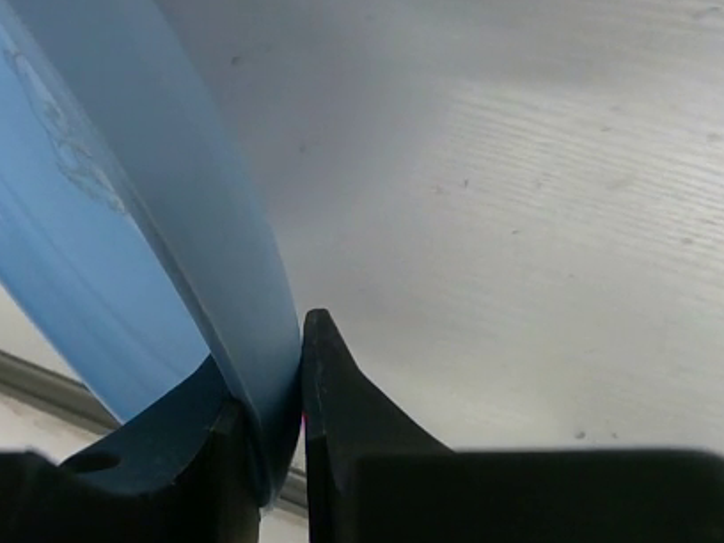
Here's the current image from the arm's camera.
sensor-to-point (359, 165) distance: 0.215m
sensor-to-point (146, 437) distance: 0.080m
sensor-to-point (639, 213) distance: 0.197m
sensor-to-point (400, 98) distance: 0.199m
